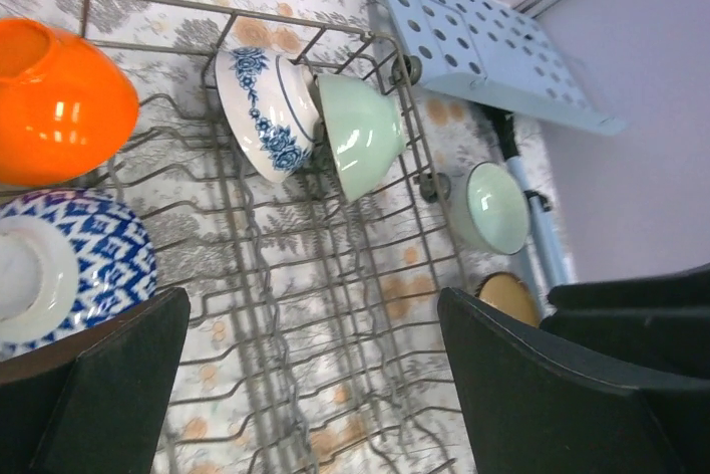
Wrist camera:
(1) In this image, is the orange bowl near [40, 96] less than 14 centimetres from the tips of the fingers?
Solution: No.
(2) How far left or right of the fingertips is the patterned bowl near [55, 272]? Report lengths in cm. Number only. Use signs: + is left.
Solution: 13.9
(3) Right or left: which way to slide the gripper toward the pale green bowl near [359, 112]?
Solution: right
(4) distance from camera to the patterned bowl near [55, 272]? Report lengths in cm. Number only.
Solution: 22.6
(5) Looking down the gripper's axis, how far ahead of the tips is the pale green bowl near [359, 112]? Report lengths in cm. Number only.
Solution: 22.4
